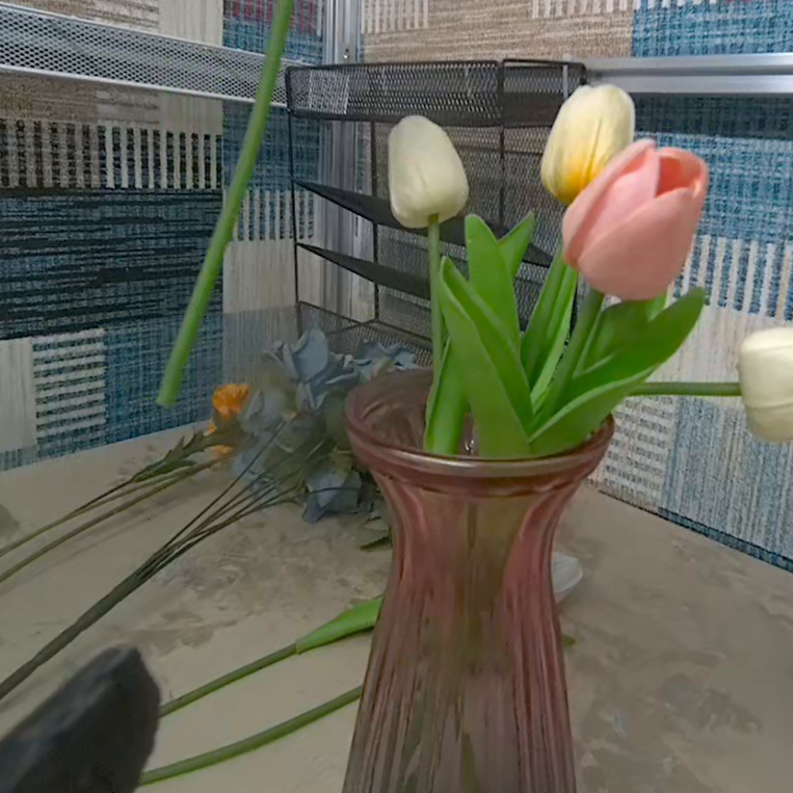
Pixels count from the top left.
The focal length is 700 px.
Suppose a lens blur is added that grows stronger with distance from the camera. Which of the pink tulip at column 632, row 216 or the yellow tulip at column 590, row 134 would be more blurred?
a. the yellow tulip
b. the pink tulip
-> a. the yellow tulip
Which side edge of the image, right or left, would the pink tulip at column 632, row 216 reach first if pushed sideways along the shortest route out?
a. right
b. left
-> a. right
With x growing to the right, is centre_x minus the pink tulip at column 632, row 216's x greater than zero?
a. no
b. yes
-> a. no
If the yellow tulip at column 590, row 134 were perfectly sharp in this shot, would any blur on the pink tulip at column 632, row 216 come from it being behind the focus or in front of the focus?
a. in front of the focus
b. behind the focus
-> a. in front of the focus
